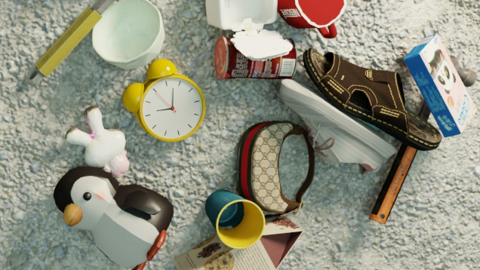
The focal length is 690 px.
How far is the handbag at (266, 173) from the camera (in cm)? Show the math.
Opposite edges: (278, 120), (278, 215)
Real size parallel to the image plane ≈ 16.0 cm
Apparent size = 215 − 120 = 95 px
Depth = focal length × real size / apparent size = 690 × 16.0 / 95 = 116.2 cm
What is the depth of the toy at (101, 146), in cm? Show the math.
Opposite edges: (73, 127), (122, 176)
Real size parallel to the image plane ≈ 11.2 cm
Apparent size = √((122 − 73)² + (176 − 127)²) = 69 px
Depth = focal length × real size / apparent size = 690 × 11.2 / 69 = 112.0 cm
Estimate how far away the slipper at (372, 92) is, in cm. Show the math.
Opposite edges: (303, 61), (439, 131)
Real size parallel to the image plane ≈ 24.9 cm
Apparent size = √((439 − 303)² + (131 − 61)²) = 153 px
Depth = focal length × real size / apparent size = 690 × 24.9 / 153 = 112.3 cm
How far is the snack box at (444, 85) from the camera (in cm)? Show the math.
Opposite edges: (419, 44), (464, 129)
Real size parallel to the image plane ≈ 16.0 cm
Apparent size = √((464 − 419)² + (129 − 44)²) = 96 px
Depth = focal length × real size / apparent size = 690 × 16.0 / 96 = 115.0 cm
